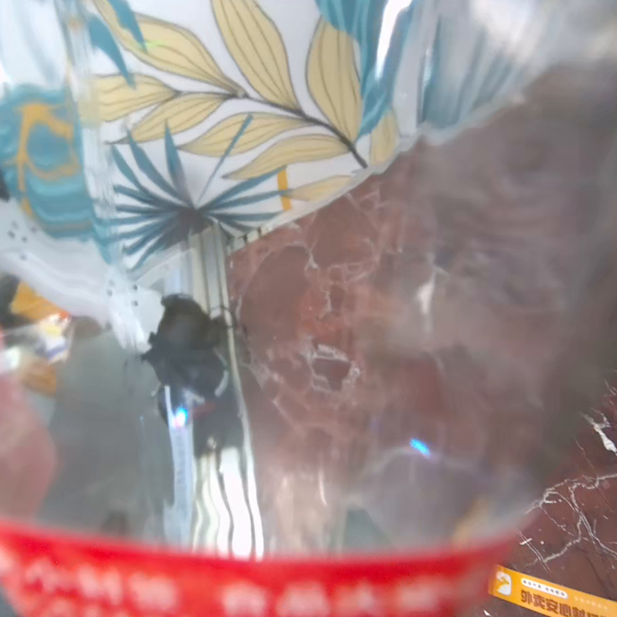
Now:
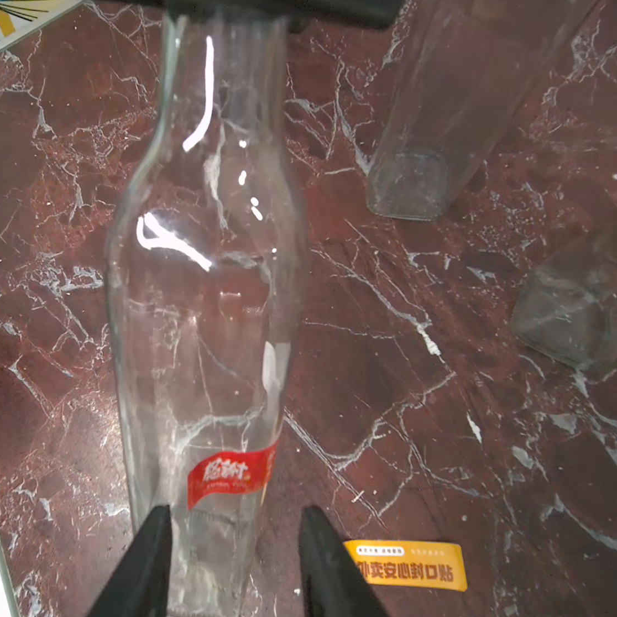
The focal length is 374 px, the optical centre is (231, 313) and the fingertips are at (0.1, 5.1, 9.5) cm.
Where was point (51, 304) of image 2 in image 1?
[304, 366]
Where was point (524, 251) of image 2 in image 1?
out of view
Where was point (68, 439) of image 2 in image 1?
[304, 444]
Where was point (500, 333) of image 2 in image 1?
out of view
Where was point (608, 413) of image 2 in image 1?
out of view
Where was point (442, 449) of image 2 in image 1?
[612, 526]
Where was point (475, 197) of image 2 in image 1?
out of view
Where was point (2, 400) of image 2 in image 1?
[267, 418]
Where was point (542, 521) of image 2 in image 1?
out of view
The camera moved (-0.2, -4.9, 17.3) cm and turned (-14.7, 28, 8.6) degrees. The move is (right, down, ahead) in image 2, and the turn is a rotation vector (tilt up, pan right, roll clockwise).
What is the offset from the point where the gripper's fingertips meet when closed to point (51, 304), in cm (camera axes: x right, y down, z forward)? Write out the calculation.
In image 1: (304, 366)
Lens distortion: small
With the camera's turn undone = (304, 366) rotated by (14.7, -28, -8.6) degrees = (117, 270)
Parallax in x = 117 − 51 = 66 px
Pixels from centre = 117 − 231 = -114 px
Depth = (focal length × move right − pixels from centre × move ahead) ÷ parallax = (374 × (-0.2) − (-114) × 17.3) ÷ 66 = (-74.8 − (-1972.2)) ÷ 66 = 1897.4 ÷ 66 = 28.7 cm
Right of the camera = (x − centre x) × depth ÷ focal length = (51 − 231) × 28.7 ÷ 374 = -13.8 cm
Down from the camera = (y − centre y) × depth ÷ focal length = (304 − 313) × 28.7 ÷ 374 = -0.7 cm
From the fingertips = (right, down, depth) − fingertips = (-13.8, -0.7, 28.7) − (0.1, 5.1, 9.5) = (-13.9, -5.8, 19.2) cm
If I closed now, would that point be between the fingertips? no
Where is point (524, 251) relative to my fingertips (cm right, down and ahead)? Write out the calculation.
In image 1: out of view, so can't triangulate
Depth ≈ 24.7 cm
Right of the camera ≈ 19.4 cm
Down from the camera ≈ -3.8 cm
From the fingertips = (right, down, depth) − fingertips = (19.4, -3.8, 24.7) − (0.1, 5.1, 9.5) = (19.3, -8.9, 15.2) cm
If I closed now, would that point be between the fingertips? no
